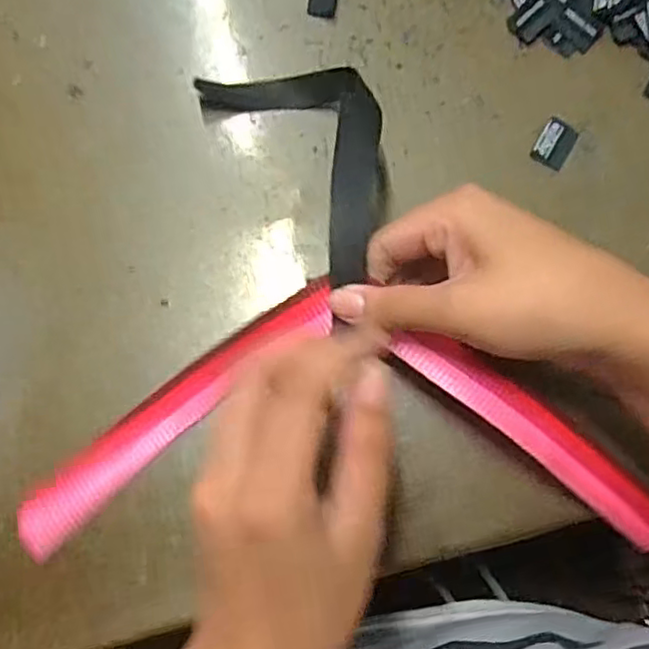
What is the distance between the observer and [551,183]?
347 mm

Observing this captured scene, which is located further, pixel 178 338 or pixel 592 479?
pixel 178 338

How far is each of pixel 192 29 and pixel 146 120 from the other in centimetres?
5.8

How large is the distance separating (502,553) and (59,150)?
1.263ft

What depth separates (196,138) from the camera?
35.9cm

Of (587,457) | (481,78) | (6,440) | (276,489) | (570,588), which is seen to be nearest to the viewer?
(276,489)

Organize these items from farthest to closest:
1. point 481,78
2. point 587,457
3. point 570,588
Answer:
point 570,588 → point 481,78 → point 587,457

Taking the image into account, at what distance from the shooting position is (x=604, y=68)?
1.192 ft

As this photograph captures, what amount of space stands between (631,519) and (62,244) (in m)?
0.32

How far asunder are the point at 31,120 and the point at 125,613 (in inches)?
10.17

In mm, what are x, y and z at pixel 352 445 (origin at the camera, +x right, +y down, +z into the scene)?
(10, 42, 222)

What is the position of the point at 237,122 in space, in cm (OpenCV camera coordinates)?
(-4.6, -10.8, 36.1)

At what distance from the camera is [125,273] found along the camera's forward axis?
1.117 ft

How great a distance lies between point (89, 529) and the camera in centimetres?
30.6

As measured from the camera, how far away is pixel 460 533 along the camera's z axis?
0.31 m

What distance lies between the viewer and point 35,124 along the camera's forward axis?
359 mm

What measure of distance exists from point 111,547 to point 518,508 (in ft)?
0.65

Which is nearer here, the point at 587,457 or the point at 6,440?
the point at 587,457

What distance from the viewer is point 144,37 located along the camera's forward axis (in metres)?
0.37

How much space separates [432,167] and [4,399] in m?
0.25

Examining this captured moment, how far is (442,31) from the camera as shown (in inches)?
14.60

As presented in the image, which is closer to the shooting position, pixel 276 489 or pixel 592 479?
pixel 276 489

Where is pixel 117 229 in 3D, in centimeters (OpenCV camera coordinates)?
(-10.7, -4.9, 34.7)
